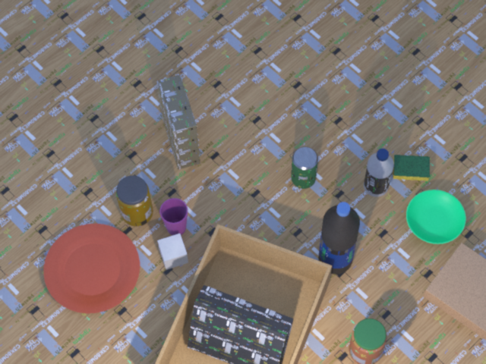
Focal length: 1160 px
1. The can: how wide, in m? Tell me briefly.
Measured across, the can comes to 0.07 metres.
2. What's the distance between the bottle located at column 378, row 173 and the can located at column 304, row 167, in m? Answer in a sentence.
The can located at column 304, row 167 lies at a distance from the bottle located at column 378, row 173 of about 0.19 metres.
